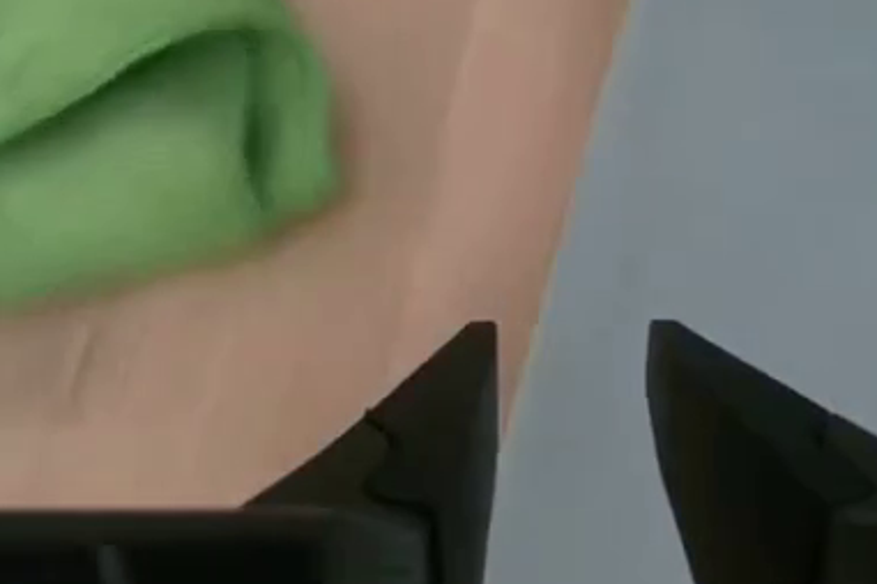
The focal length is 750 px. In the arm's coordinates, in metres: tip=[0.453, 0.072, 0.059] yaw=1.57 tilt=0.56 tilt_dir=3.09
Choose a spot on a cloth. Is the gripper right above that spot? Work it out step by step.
Cloth: pixel (49, 83)
Spot straight below the gripper: (544, 368)
Gap right in the picture ≈ -0.101 m
Gap up in the picture ≈ 0.055 m
Picture right, in the arm's axes = (cos(yaw), sin(yaw)) = (cos(1.57), sin(1.57)) = (0.001, 1.000)
Picture up, in the arm's axes = (-sin(yaw), cos(yaw)) = (-1.000, 0.001)
Move = gap right × picture right + gap up × picture up = -0.101 × (0.001, 1.000) + 0.055 × (-1.000, 0.001) = (-0.055, -0.101) m
Goal = tip + move = (0.453, 0.072) + (-0.055, -0.101) = (0.398, -0.029) m
Length of the move = √((-0.055)² + (-0.101)²) = 0.115 m
Lined up (within 0.02 m)? 0.115 ≥ 0.02, so no
